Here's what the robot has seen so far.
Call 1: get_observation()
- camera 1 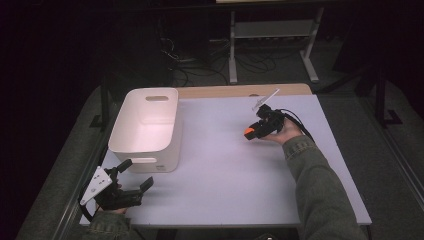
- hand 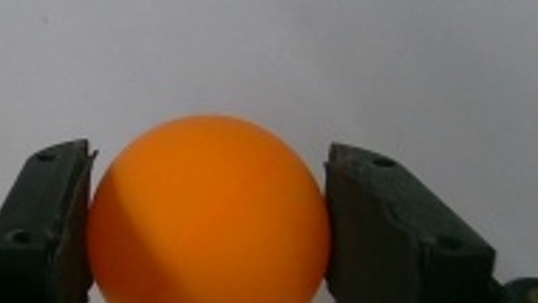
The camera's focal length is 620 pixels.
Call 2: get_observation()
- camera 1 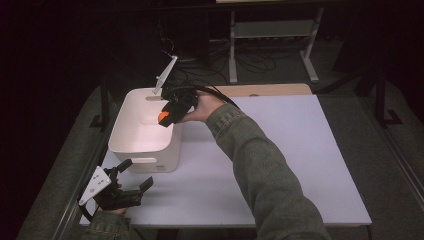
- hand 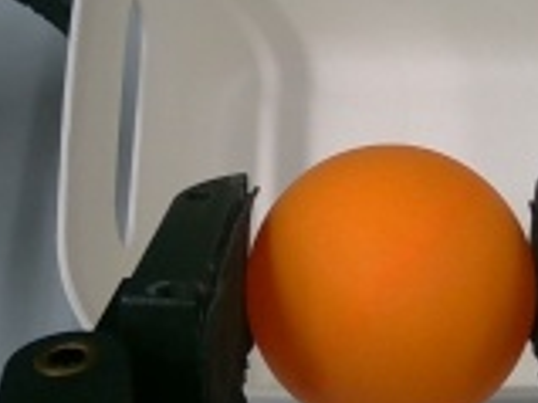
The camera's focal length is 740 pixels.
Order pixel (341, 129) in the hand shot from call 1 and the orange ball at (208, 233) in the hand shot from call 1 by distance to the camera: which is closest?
orange ball at (208, 233) in the hand shot from call 1

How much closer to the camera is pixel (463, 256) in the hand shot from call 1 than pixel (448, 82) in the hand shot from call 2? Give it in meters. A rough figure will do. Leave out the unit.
0.27

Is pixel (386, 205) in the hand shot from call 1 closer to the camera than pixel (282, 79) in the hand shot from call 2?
Yes.

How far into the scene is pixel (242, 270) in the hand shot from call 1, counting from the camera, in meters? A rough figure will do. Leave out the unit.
0.08

